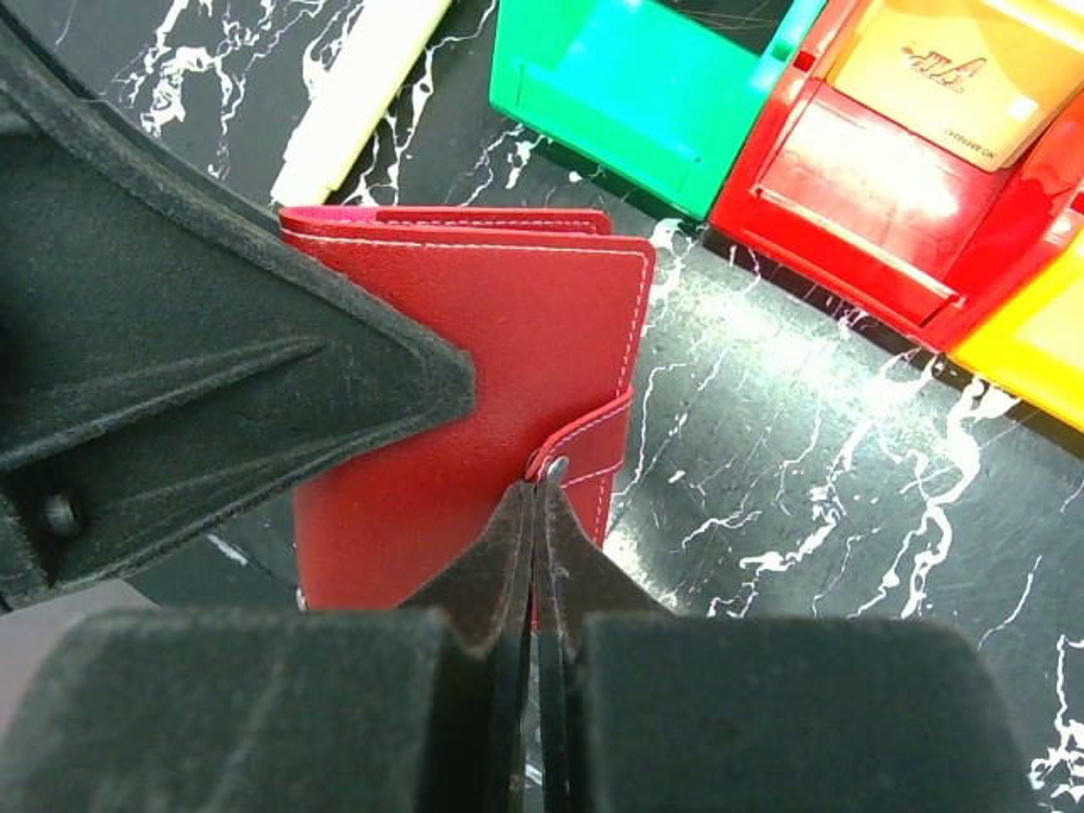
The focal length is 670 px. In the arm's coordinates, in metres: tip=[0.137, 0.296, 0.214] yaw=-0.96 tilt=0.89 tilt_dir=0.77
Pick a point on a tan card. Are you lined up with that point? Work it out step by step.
Tan card: pixel (940, 75)
Going straight down, the gripper lands at: (611, 454)
Offset right in the image ≈ 0.148 m
Offset up in the image ≈ 0.172 m
Image right, in the arm's axes = (cos(yaw), sin(yaw)) = (cos(-0.96), sin(-0.96)) = (0.574, -0.819)
Image up, in the arm's axes = (-sin(yaw), cos(yaw)) = (0.819, 0.574)
Move = offset right * image right + offset up * image up = 0.148 * (0.574, -0.819) + 0.172 * (0.819, 0.574) = (0.226, -0.022) m
Target = tip + move = (0.137, 0.296) + (0.226, -0.022) = (0.363, 0.274) m
Distance to move = sqrt(0.226^2 + (-0.022)^2) = 0.227 m
Lined up (within 0.02 m)? 0.227 >= 0.02, so no
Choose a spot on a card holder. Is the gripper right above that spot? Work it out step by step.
Card holder: pixel (536, 322)
Going straight down, the gripper lands at: (611, 454)
Offset right in the image ≈ 0.001 m
Offset up in the image ≈ 0.038 m
Image right, in the arm's axes = (cos(yaw), sin(yaw)) = (cos(-0.96), sin(-0.96)) = (0.574, -0.819)
Image up, in the arm's axes = (-sin(yaw), cos(yaw)) = (0.819, 0.574)
Move = offset right * image right + offset up * image up = 0.001 * (0.574, -0.819) + 0.038 * (0.819, 0.574) = (0.032, 0.021) m
Target = tip + move = (0.137, 0.296) + (0.032, 0.021) = (0.169, 0.317) m
Distance to move = sqrt(0.032^2 + 0.021^2) = 0.038 m
Lined up (within 0.02 m)? 0.038 >= 0.02, so no
